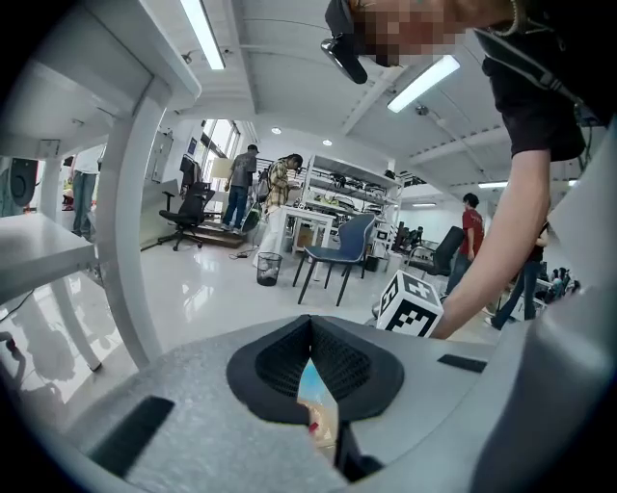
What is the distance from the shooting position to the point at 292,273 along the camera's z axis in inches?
68.67

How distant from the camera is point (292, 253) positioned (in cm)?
266.3

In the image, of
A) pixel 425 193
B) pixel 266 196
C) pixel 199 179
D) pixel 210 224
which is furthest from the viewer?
pixel 425 193

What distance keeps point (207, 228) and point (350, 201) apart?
9.091ft

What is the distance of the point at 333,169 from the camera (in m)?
2.839

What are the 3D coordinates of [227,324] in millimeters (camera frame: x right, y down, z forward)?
(-475, 482, 722)

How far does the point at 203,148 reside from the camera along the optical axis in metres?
3.802

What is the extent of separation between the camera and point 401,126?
2.088 m

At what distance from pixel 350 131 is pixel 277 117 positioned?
163.4cm

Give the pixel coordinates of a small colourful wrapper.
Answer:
[319,408]

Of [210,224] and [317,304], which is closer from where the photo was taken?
[317,304]

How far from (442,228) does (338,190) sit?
15.798ft

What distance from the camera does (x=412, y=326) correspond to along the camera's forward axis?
0.138 m

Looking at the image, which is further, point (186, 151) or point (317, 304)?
point (186, 151)

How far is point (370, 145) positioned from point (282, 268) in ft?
10.900

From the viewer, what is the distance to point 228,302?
926mm

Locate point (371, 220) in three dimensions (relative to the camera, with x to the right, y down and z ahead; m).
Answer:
(0.519, -0.188, 1.129)

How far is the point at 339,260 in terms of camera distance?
1068mm
